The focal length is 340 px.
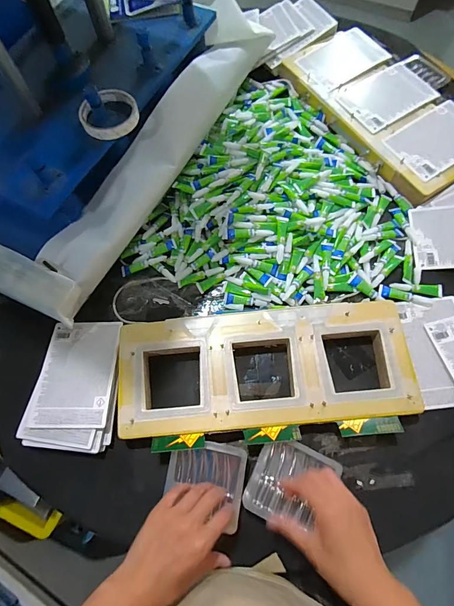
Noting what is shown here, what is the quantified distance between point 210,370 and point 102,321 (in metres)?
0.205

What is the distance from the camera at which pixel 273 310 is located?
1.743 ft

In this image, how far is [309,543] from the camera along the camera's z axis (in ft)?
1.148

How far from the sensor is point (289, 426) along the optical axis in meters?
0.468

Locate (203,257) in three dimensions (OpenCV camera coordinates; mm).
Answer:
(-40, -78, 578)

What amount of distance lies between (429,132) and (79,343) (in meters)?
0.726

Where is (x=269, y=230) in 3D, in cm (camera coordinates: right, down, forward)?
(7.0, -12.1, 56.9)

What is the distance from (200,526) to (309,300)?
0.355 meters

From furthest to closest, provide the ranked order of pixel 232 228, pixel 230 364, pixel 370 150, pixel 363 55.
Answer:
1. pixel 363 55
2. pixel 370 150
3. pixel 232 228
4. pixel 230 364

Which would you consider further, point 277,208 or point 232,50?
point 232,50

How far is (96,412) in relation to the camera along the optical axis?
487 millimetres

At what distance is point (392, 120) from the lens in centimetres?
64.7

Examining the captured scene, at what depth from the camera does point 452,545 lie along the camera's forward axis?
112.2 centimetres

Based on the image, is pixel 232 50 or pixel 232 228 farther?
pixel 232 50

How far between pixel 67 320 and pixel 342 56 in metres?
0.755

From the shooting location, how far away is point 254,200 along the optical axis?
1.948ft

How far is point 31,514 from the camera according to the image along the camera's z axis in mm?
648

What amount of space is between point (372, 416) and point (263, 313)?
21.0 centimetres

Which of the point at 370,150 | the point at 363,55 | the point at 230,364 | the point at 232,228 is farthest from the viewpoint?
the point at 363,55

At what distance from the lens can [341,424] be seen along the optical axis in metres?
0.465

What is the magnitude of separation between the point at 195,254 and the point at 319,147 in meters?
0.345

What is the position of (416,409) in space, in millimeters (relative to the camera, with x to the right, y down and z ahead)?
(260, 146, 470)

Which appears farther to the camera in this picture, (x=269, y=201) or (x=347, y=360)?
(x=269, y=201)
